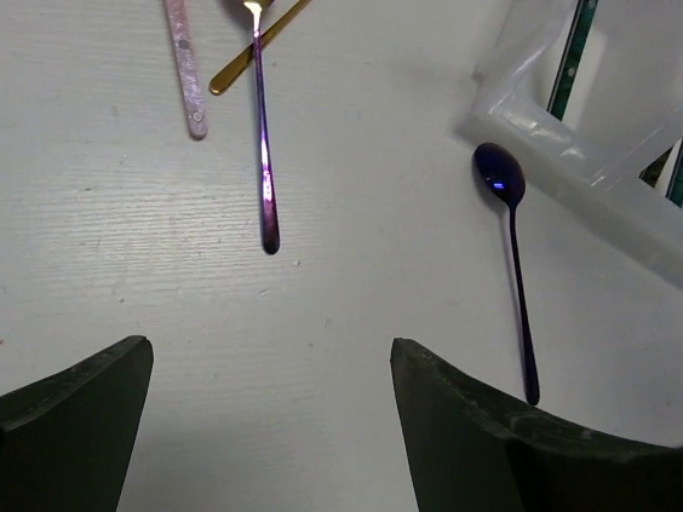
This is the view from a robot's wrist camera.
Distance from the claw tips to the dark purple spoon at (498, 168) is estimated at 292 mm.
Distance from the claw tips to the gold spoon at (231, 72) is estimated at 234 mm.
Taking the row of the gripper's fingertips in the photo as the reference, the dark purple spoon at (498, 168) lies above it.
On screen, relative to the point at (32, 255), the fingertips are lower.
